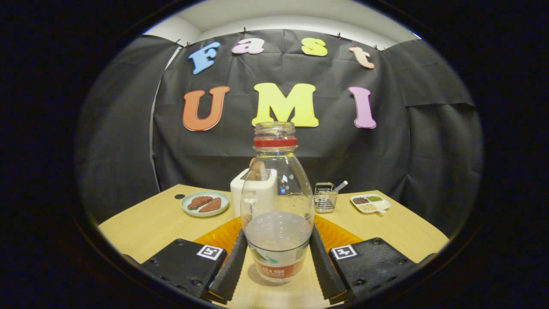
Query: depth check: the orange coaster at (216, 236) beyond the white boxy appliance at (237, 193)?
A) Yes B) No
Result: B) No
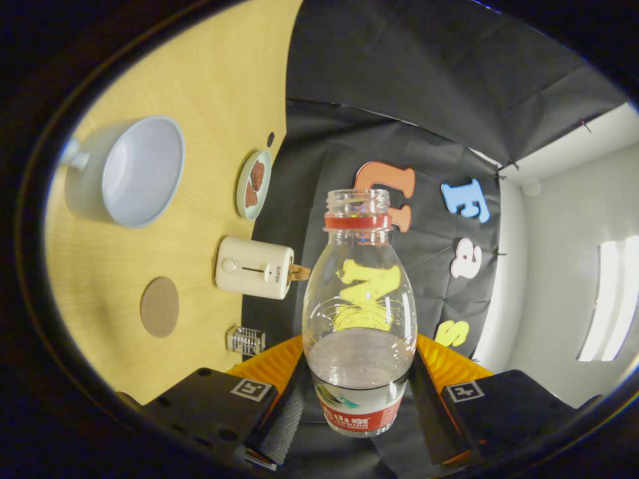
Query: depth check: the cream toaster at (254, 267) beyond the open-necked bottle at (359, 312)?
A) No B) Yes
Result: B) Yes
